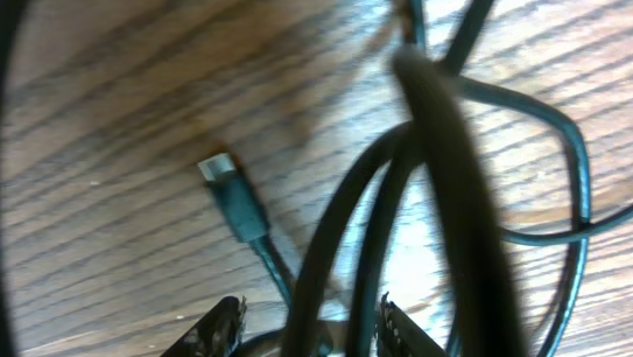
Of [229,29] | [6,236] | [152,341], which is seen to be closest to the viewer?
[229,29]

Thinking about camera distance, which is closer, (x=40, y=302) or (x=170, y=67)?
(x=170, y=67)

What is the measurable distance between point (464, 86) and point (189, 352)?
0.316 ft

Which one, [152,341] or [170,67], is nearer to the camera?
[170,67]

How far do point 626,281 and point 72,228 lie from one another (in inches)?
8.09

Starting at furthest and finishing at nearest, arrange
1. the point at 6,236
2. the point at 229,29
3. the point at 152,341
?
1. the point at 152,341
2. the point at 6,236
3. the point at 229,29

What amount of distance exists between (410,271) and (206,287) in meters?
0.07

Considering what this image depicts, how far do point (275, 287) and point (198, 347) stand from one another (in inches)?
2.76

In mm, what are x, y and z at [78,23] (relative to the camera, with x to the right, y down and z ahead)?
(-59, -38, 94)

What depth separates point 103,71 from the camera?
0.326ft

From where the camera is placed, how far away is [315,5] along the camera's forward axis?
0.317 feet

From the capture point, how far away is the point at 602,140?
0.395 feet

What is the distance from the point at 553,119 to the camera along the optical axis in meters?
0.11

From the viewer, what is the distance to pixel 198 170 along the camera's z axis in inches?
4.49

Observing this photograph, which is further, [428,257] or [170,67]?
[428,257]

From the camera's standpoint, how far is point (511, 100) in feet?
0.36

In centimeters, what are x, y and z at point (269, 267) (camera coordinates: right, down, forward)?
(-1.6, 3.1, 12.9)

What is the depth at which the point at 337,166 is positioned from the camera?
0.384 ft

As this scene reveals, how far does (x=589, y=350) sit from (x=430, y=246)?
0.10 metres

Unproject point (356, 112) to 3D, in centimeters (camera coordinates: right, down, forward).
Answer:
(1.1, -1.9, 11.0)

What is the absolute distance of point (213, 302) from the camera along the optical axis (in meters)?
0.14

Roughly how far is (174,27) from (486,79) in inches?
3.40

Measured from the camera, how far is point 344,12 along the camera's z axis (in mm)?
98
